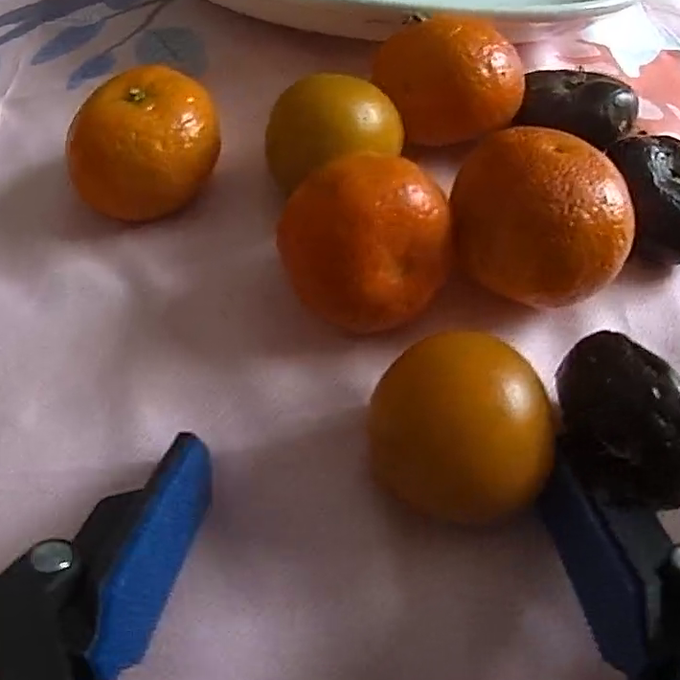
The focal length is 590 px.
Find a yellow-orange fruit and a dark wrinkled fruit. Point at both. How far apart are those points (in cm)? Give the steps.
Yellow-orange fruit: pixel (461, 426), depth ≈ 9.7 cm
Dark wrinkled fruit: pixel (636, 421), depth ≈ 9.4 cm
Offset across the image ≈ 3.1 cm
Depth offset = 9.7 − 9.4 = 0.3 cm
Straight-line distance = √(offset across the image² + depth offset²) = √(3.1² + 0.3²) = 3.1 cm
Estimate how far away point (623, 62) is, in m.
0.216
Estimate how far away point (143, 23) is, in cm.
21.5
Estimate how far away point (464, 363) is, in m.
0.101
